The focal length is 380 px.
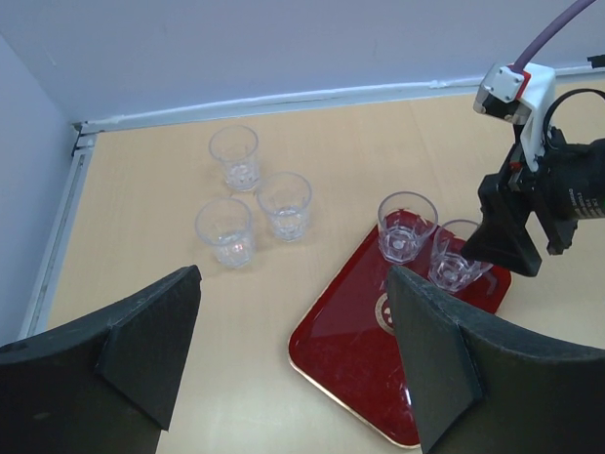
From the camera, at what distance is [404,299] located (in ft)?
0.41

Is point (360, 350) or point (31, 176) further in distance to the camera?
point (31, 176)

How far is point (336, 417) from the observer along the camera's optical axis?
37.2 cm

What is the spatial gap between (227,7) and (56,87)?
302 mm

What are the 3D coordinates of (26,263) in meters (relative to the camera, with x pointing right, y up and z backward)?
(-0.362, -0.047, -0.500)

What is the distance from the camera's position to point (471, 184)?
0.51 metres

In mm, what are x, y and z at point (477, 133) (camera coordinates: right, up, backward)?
(260, 139, -562)

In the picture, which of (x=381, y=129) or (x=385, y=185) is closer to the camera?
(x=385, y=185)

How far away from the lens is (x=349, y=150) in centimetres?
55.9

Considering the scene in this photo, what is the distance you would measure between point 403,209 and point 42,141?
0.53 m

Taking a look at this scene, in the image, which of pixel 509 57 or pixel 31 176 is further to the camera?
pixel 509 57

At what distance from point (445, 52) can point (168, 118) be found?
457 millimetres

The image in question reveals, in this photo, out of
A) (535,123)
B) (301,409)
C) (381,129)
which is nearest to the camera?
(535,123)

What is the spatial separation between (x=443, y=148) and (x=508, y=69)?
0.28m

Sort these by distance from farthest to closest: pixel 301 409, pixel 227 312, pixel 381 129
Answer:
pixel 381 129 → pixel 227 312 → pixel 301 409

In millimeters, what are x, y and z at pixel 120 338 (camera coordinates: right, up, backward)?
(-41, -25, -87)

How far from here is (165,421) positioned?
0.11 meters

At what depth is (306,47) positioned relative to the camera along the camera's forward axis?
568 mm

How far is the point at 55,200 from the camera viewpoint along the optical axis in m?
0.57

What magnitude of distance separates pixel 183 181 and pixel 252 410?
1.062ft

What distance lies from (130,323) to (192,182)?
1.567ft

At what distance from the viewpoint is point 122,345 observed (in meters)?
0.09

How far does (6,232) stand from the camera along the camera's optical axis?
47.9cm
